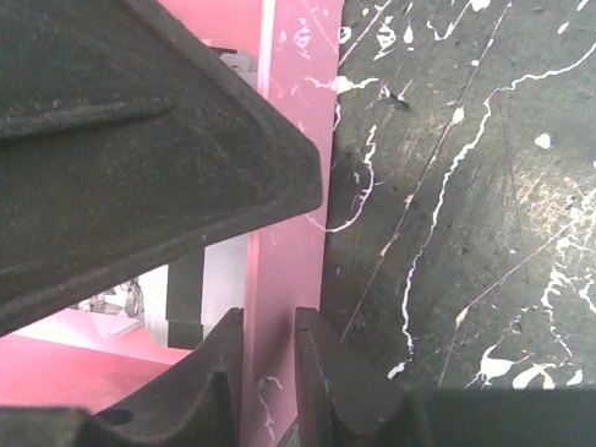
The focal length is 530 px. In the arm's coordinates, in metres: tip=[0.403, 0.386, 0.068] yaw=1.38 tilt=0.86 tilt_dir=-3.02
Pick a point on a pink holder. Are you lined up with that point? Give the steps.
Pink holder: at (22, 376)
Spot straight below the gripper: (312, 295)
Error right in the image ≈ -0.091 m
Error up in the image ≈ -0.026 m
Image right, in the arm's axes = (cos(yaw), sin(yaw)) = (cos(1.38), sin(1.38)) = (0.190, 0.982)
Image up, in the arm's axes = (-sin(yaw), cos(yaw)) = (-0.982, 0.190)
Move = error right · image right + error up · image up = -0.091 · (0.190, 0.982) + (-0.026) · (-0.982, 0.190) = (0.008, -0.094) m
Target = tip + move = (0.403, 0.386) + (0.008, -0.094) = (0.411, 0.292) m
Distance to move = √(0.008² + (-0.094)²) = 0.094 m
Lined up (within 0.02 m)? 0.094 ≥ 0.02, so no
